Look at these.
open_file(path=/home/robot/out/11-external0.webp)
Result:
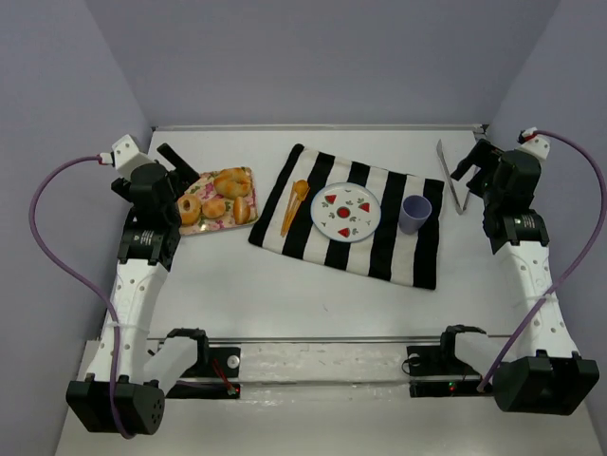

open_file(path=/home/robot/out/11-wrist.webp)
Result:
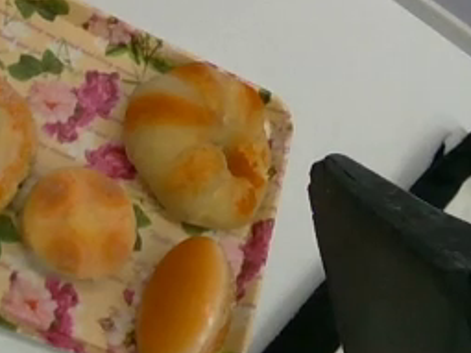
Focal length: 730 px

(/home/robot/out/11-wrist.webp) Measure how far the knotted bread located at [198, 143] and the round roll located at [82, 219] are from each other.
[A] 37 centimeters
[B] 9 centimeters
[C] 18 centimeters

B

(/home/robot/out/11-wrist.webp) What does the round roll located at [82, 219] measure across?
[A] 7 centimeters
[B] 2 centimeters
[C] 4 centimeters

A

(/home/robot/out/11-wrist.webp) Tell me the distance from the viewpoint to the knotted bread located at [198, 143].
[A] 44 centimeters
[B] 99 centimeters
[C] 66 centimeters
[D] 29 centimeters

A

